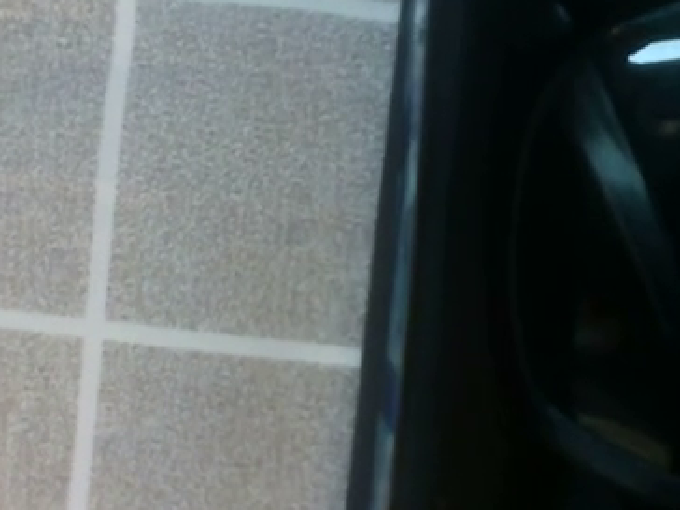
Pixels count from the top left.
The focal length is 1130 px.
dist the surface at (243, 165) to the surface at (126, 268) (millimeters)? 22
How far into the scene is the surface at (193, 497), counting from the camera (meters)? 0.155
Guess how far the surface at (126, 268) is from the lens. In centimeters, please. 15.7
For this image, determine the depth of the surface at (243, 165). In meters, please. 0.157
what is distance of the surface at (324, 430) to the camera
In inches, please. 6.1
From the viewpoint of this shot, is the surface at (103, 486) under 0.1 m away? no
